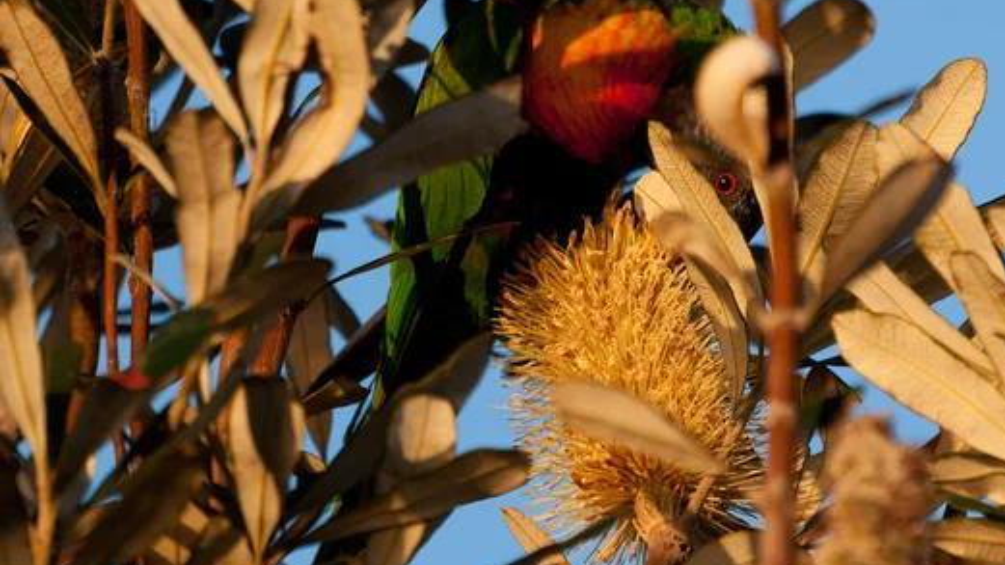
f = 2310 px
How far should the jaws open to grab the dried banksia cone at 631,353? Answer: 7.7 centimeters
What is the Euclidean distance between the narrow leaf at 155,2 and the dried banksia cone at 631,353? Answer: 24.1 centimeters
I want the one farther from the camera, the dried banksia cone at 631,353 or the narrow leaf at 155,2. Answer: the dried banksia cone
